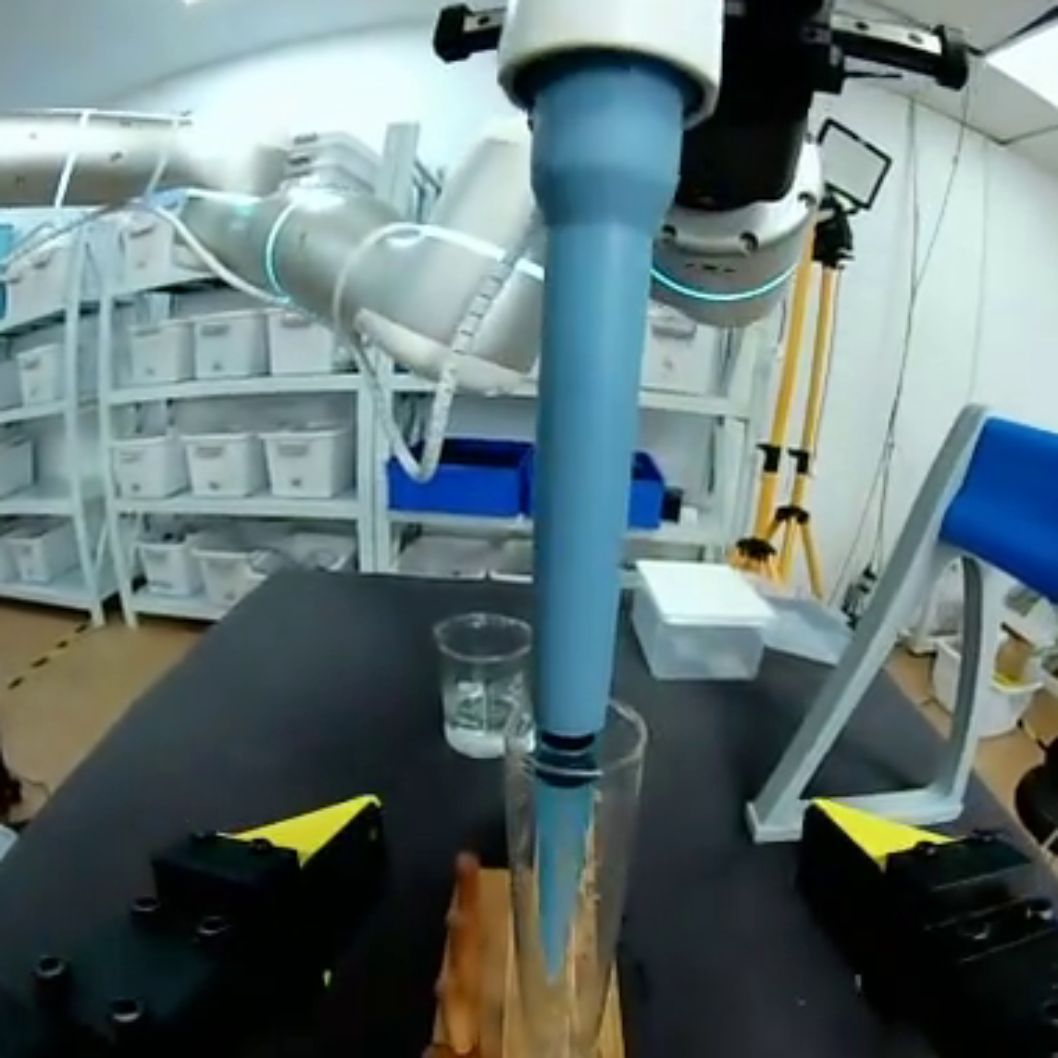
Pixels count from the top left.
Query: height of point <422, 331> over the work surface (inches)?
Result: It's 10.6 in up.
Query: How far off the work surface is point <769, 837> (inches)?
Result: Its height is 0.0 in.
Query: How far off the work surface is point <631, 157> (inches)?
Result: Its height is 11.2 in.
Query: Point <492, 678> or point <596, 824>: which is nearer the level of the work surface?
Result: It's point <492, 678>.
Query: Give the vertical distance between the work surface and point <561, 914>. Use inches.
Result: It's 6.9 in up.
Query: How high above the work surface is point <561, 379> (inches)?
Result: It's 10.1 in up.
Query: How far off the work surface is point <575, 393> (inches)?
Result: It's 10.0 in up.
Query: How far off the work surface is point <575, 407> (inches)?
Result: Its height is 10.0 in.
